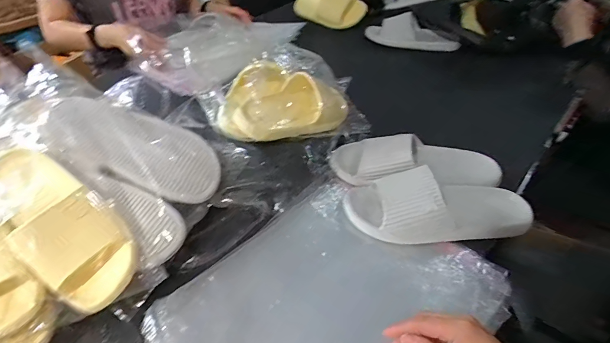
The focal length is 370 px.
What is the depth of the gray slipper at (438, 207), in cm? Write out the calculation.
Edge pixels: (344, 211), (523, 198)
Actual size parallel to the image plane ≈ 27.3 cm
Apparent size = √((523 - 344)² + (211 - 198)²) = 179 px
Depth = focal length × actual size / apparent size = 370 × 27.3 / 179 = 56.4 cm
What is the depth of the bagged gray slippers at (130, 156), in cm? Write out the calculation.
Edge pixels: (47, 113), (220, 182)
Actual size parallel to the image plane ≈ 28.1 cm
Apparent size = √((220 - 47)² + (182 - 113)²) = 186 px
Depth = focal length × actual size / apparent size = 370 × 28.1 / 186 = 55.9 cm
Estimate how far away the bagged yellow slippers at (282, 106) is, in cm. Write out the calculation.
Edge pixels: (219, 106), (348, 106)
Actual size parallel to the image plane ≈ 22.1 cm
Apparent size = 348 - 219 = 129 px
Depth = focal length × actual size / apparent size = 370 × 22.1 / 129 = 63.4 cm
